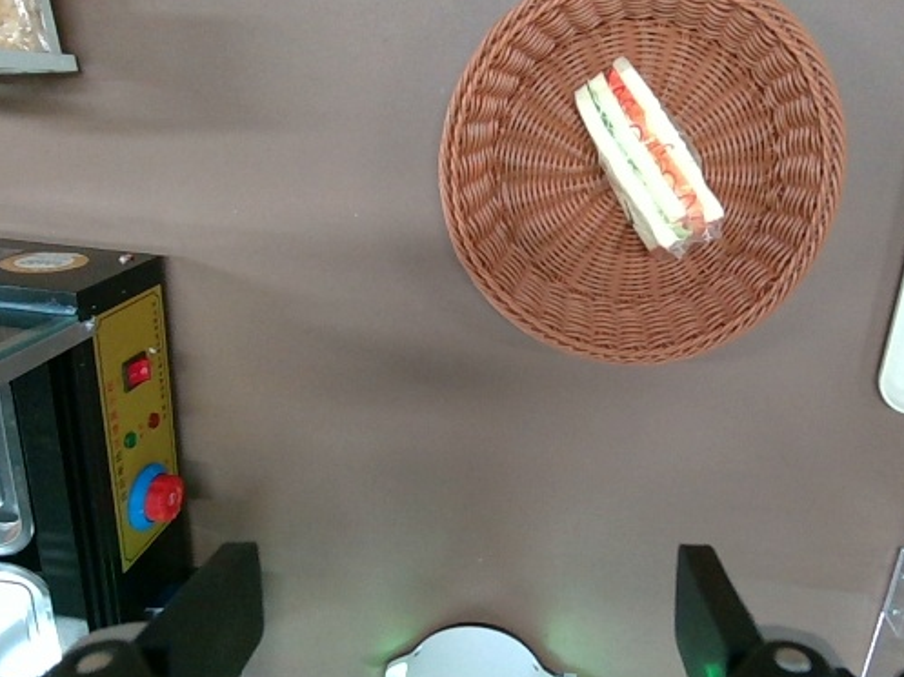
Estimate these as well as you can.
Query: With pixel x growing to the right, is the gripper's x-coordinate smaller or larger than the sandwich's in the camera image?
Result: smaller
Query: Fill the blank with left or right so the sentence is incorrect for the camera view: 'The gripper is not to the ___ of the sandwich.'
Result: left
